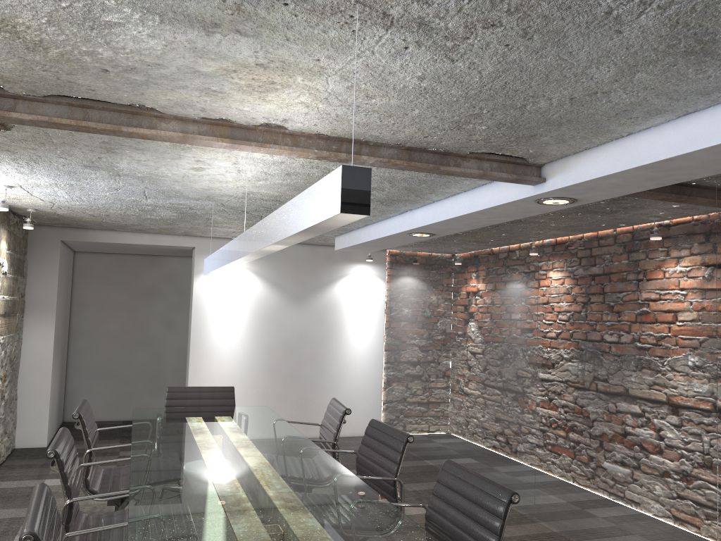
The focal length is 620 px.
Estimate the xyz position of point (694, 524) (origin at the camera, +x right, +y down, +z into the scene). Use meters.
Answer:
(1.69, 1.29, 3.16)

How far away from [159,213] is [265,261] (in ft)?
6.34

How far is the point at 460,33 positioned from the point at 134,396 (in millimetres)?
6999

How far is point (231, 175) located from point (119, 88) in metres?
1.38

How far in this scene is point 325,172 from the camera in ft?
11.1

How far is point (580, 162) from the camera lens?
9.11 ft

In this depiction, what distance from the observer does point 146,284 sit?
7.71 m

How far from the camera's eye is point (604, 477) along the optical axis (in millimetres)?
3778

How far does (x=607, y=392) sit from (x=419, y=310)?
9.03ft

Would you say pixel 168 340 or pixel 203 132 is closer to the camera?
pixel 203 132

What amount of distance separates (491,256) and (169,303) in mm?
4398

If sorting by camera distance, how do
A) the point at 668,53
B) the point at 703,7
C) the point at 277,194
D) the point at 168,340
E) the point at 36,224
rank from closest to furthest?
the point at 703,7, the point at 668,53, the point at 277,194, the point at 36,224, the point at 168,340

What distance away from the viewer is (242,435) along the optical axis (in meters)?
3.42

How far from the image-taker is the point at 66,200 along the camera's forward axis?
4582mm

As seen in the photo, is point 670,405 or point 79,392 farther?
point 79,392

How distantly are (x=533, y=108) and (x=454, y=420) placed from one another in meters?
3.86

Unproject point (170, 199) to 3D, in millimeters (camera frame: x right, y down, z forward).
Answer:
(-1327, -500, 4366)

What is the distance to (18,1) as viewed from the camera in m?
1.56

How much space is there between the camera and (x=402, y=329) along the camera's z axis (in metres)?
6.77

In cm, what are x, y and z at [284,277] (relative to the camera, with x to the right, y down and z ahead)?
(-84, 8, 691)

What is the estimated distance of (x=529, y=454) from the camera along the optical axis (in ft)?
14.8

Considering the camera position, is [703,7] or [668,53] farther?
[668,53]

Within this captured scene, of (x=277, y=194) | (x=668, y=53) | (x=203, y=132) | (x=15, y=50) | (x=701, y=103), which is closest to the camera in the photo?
(x=668, y=53)
